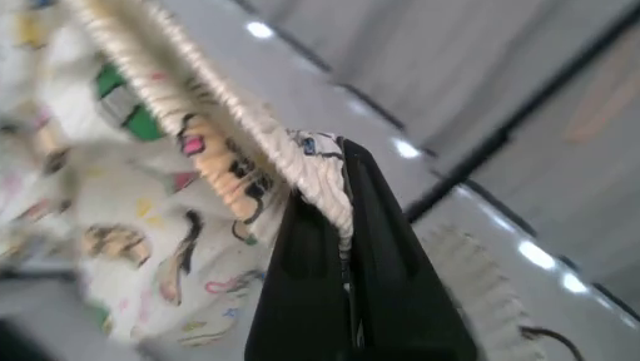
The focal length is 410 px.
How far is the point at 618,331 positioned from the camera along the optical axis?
1.544 meters

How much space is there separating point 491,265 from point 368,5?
997mm

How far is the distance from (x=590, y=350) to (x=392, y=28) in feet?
4.309

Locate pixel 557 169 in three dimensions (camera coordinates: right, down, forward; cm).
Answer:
(82.0, -3.8, 143.3)

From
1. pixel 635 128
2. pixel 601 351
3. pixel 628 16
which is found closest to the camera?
pixel 628 16

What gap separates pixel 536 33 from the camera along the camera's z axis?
1211mm

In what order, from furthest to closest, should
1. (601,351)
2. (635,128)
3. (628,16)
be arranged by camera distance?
(601,351)
(635,128)
(628,16)

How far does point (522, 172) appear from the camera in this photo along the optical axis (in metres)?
1.499

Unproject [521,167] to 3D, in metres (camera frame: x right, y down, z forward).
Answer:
(0.724, -0.048, 1.489)

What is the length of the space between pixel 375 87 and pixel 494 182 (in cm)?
58.7

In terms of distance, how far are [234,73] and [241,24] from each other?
289 mm

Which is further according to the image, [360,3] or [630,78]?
[360,3]

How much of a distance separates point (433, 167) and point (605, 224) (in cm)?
59.8

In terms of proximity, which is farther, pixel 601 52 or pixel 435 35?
pixel 435 35

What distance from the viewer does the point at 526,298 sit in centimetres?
145.1

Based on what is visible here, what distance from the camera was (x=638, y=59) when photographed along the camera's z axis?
1.133m

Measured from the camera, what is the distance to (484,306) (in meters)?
0.885

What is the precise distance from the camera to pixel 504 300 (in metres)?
0.839

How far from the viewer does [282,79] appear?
1.567m

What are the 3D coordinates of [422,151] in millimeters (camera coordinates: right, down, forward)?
(404, -118, 1626)

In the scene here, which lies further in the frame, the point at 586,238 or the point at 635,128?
the point at 586,238

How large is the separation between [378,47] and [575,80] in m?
0.653

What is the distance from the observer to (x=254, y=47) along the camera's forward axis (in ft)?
5.287
